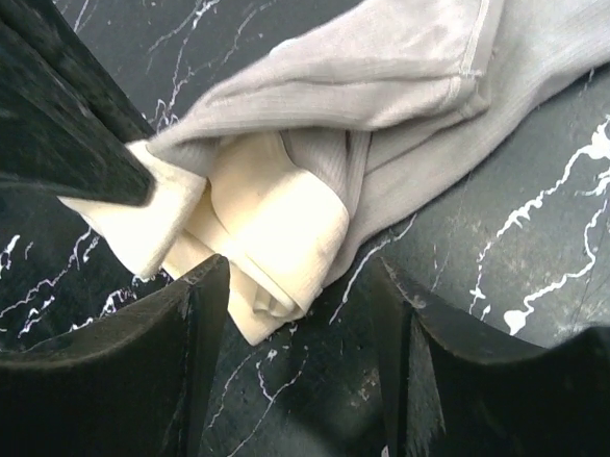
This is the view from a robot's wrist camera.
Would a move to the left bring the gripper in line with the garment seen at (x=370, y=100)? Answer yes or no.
No.
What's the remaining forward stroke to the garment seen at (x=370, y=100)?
About 1.4 inches.
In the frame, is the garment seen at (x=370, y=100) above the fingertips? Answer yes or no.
Yes.
